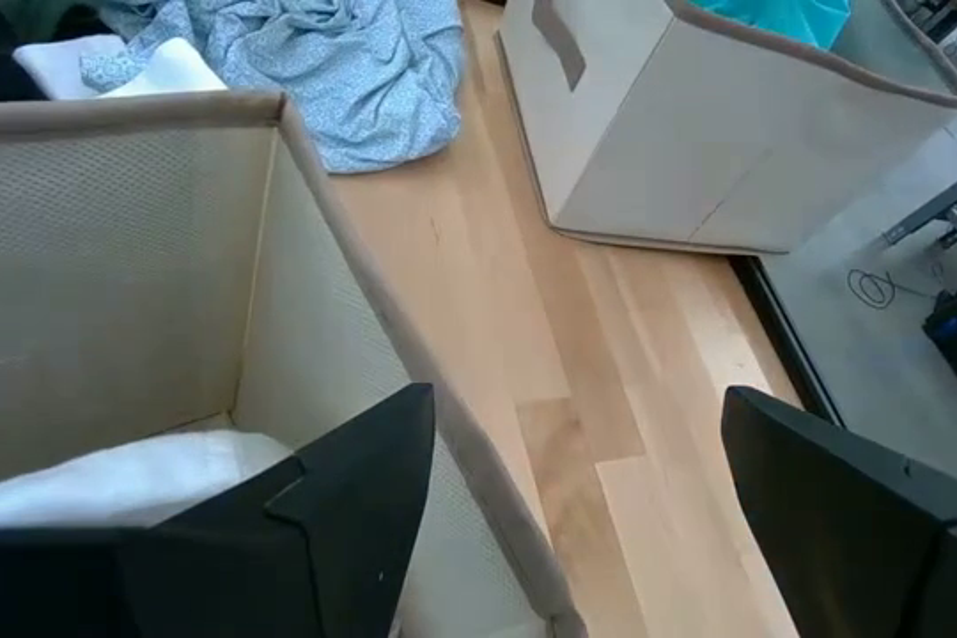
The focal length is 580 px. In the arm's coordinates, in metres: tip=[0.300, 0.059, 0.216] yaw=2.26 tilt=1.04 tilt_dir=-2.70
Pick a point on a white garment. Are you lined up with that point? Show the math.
White garment: at (48, 61)
Where the gripper would land if lowered straight down: (370, 612)
Error right in the image ~ -0.224 m
Error up in the image ~ 0.242 m
Image right, in the arm's axes = (cos(yaw), sin(yaw)) = (cos(2.26), sin(2.26)) = (-0.636, 0.772)
Image up, in the arm's axes = (-sin(yaw), cos(yaw)) = (-0.772, -0.636)
Move = error right * image right + error up * image up = -0.224 * (-0.636, 0.772) + 0.242 * (-0.772, -0.636) = (-0.044, -0.327) m
New position = tip + move = (0.300, 0.059) + (-0.044, -0.327) = (0.256, -0.268) m
Distance to move = sqrt((-0.044)**2 + (-0.327)**2) = 0.330 m
Lined up (within 0.02 m)? 0.330 >= 0.02, so no
